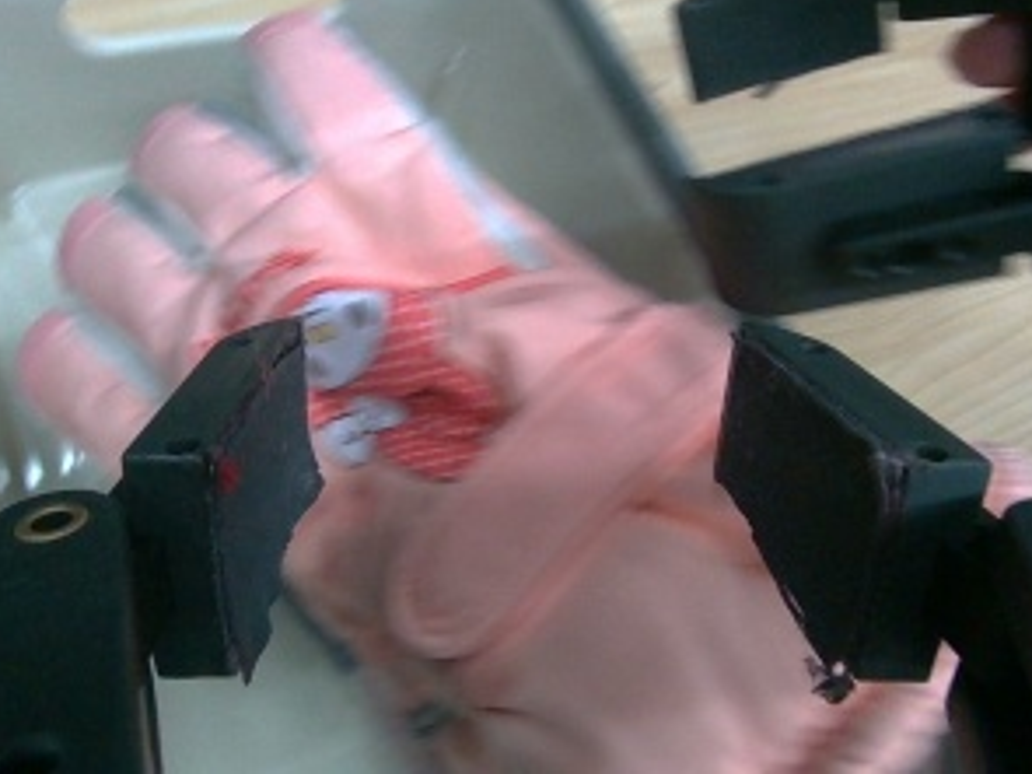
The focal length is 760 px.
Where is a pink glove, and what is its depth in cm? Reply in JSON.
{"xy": [522, 555], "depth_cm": 12.8}
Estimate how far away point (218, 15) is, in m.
0.226
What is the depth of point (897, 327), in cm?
31.9
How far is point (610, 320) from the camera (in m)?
0.132
